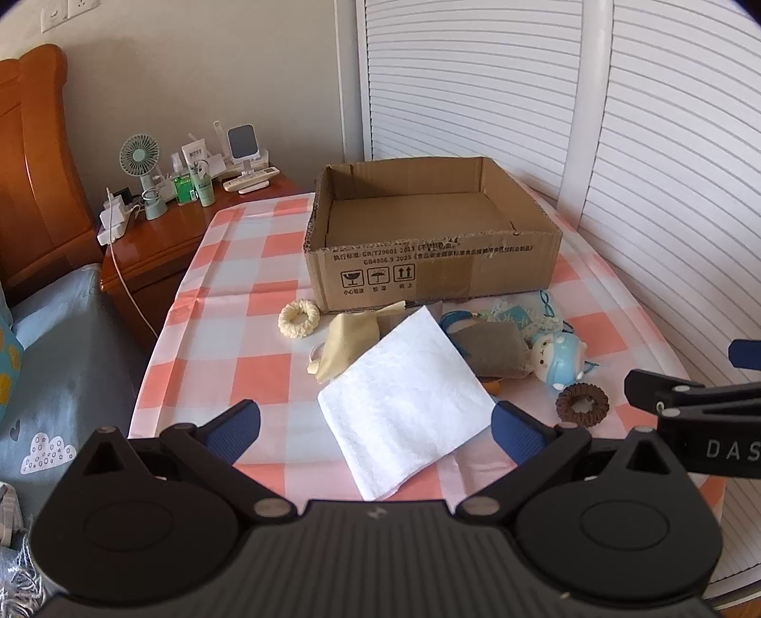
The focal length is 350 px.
If x runs from the photo's left edge rightward, is the grey pouch's x minus the cream scrunchie located at <298, 320>'s x negative?
No.
Splitting the photo down the middle, which half would be wrong to throw away if the brown scrunchie located at <583, 405> is needed, right or left?
Right.
To make the cream scrunchie located at <298, 320> bump the grey pouch by a sideways shove, should the shove go leftward or rightward, as the camera sees it?
Rightward.
